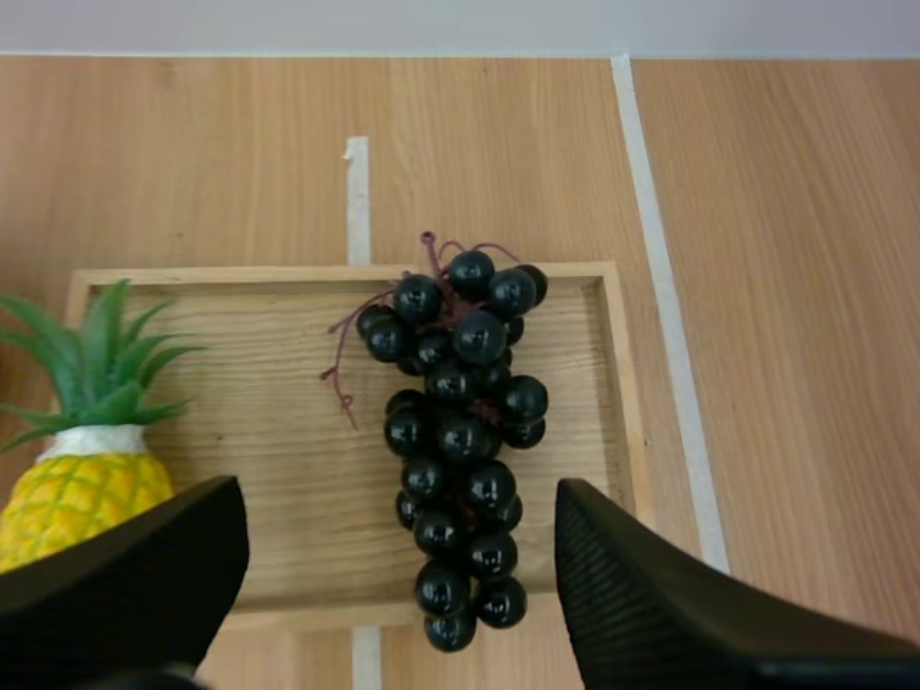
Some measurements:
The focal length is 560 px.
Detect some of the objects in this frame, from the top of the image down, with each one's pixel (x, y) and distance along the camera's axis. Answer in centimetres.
1. black grape bunch: [454, 329]; 22.0 cm
2. yellow toy pineapple: [98, 473]; 20.0 cm
3. wooden tray: [329, 549]; 24.6 cm

